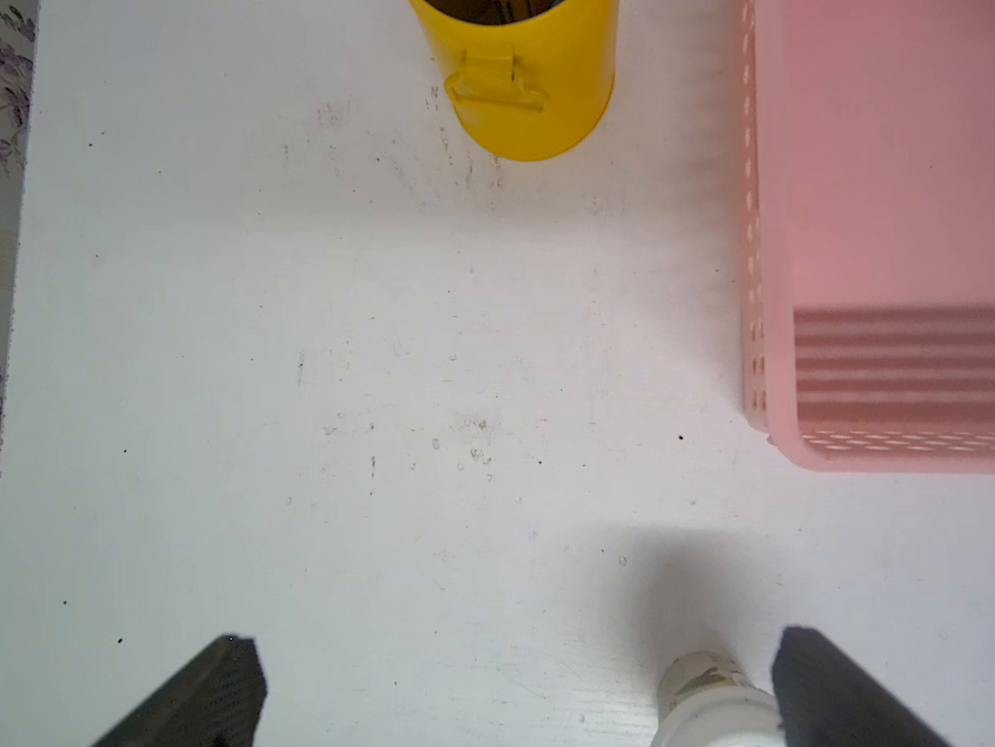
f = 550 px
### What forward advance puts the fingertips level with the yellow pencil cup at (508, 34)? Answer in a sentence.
To be level with the yellow pencil cup at (508, 34), the gripper must still advance 15.2 cm.

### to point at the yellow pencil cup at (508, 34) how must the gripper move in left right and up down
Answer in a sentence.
Before approaching the yellow pencil cup at (508, 34), the arm must first move 0.4 cm left and 9.3 cm up.

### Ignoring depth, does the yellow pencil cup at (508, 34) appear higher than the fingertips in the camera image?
Yes.

